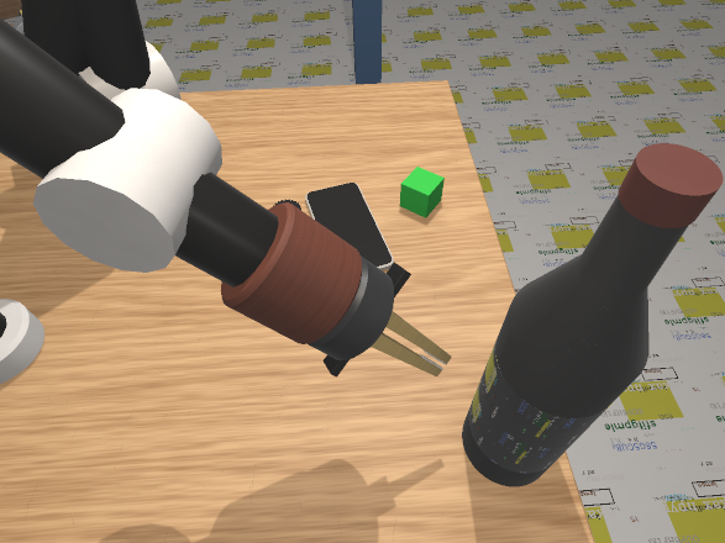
[request] I need to know which is nearer the camera, the cube at (x=421, y=191) or the spot at (x=83, y=421).
[reply] It looks like the spot at (x=83, y=421) is nearer.
[request] What is the depth value of the bottle at (x=583, y=322)?
[reply] It's roughly 0.227 m from the lens.
[request] Order the spot at (x=678, y=159) and the phone at (x=351, y=221) by distance to the camera: which is closest?
[reply] The nearer one is the spot at (x=678, y=159).
[request] What's the distance to the spot at (x=563, y=422) from the camera position?
[reply] About 0.276 m from the camera.
[request] Which would the camera see as farther away: the spot at (x=227, y=103) or the spot at (x=1, y=365)?
[reply] The spot at (x=227, y=103) is the more distant one.
